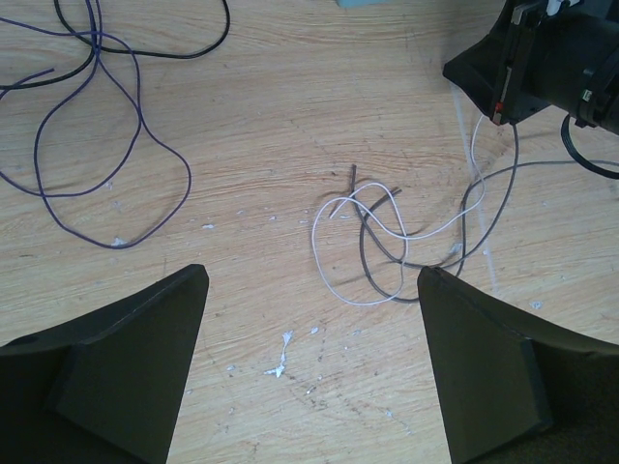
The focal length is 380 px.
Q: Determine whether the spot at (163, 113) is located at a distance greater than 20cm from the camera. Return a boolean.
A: True
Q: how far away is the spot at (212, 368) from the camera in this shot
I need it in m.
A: About 0.301m.
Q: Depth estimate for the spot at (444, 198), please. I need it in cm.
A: The spot at (444, 198) sits about 36.5cm away.
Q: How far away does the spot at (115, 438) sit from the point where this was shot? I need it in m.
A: I'd say 0.083m.
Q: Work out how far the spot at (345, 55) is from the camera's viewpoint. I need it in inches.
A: I'd say 13.3in.
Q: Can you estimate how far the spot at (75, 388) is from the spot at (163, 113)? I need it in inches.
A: Around 10.4in, point to point.
